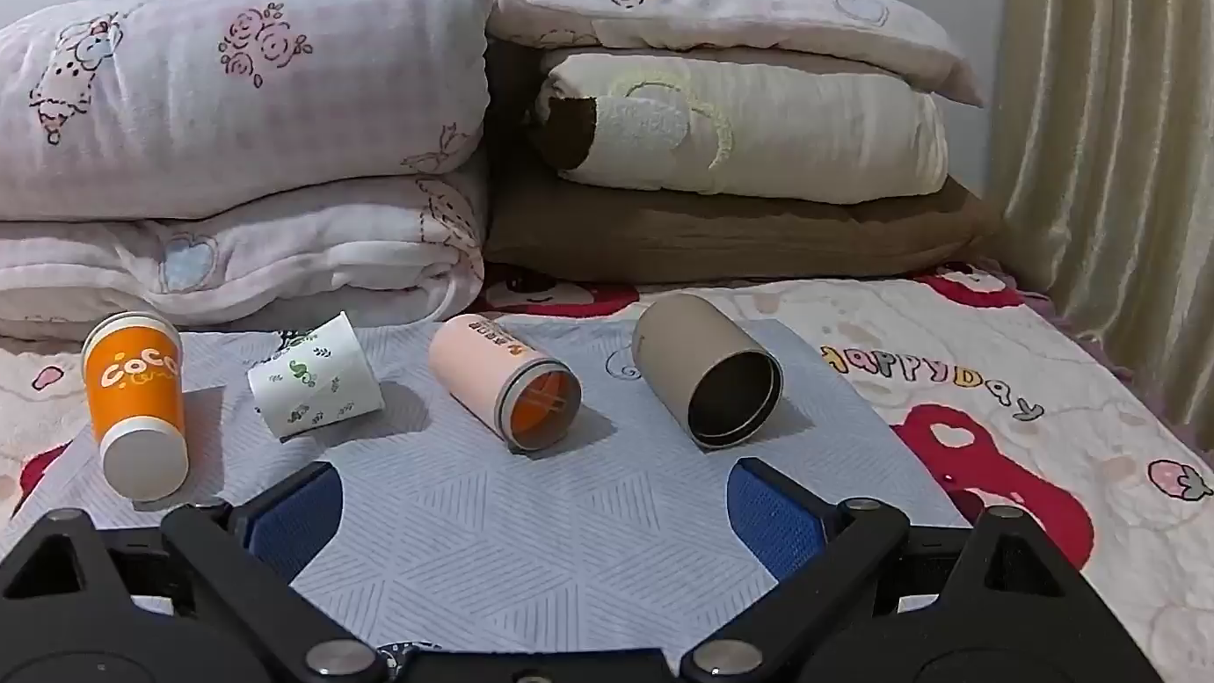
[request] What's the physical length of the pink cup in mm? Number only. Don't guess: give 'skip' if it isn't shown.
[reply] 122
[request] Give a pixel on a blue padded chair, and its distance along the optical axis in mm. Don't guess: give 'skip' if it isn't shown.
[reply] skip
